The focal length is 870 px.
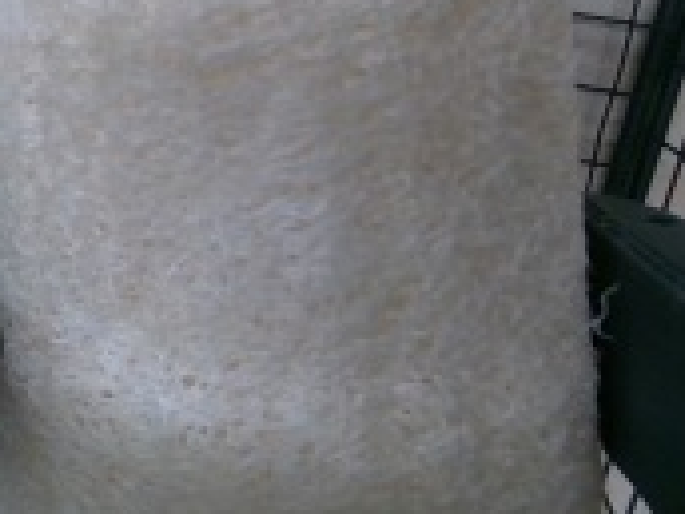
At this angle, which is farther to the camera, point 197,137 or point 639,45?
point 639,45

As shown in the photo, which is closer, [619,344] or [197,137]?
[197,137]

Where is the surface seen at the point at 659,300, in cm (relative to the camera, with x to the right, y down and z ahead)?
(2.8, 0.4, 8.5)

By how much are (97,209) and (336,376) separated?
0.03 meters

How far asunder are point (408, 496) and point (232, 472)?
0.61 inches

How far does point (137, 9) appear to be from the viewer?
0.07m

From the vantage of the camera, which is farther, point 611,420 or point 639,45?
point 639,45

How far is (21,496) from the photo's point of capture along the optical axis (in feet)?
0.26

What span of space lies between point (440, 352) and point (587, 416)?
0.02 metres

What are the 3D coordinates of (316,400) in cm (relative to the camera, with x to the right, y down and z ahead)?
(-0.3, 1.2, 7.6)

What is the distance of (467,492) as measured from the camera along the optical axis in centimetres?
8.1

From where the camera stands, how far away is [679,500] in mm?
85

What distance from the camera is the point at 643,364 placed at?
88 mm

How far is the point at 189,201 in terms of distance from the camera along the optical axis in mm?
72

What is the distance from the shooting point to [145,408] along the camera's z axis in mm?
74

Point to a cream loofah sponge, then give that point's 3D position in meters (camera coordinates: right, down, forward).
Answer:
[264, 177], at (-0.007, -0.007, 0.072)

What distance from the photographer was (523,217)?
0.08 metres

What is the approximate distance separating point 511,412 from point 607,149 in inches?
3.88
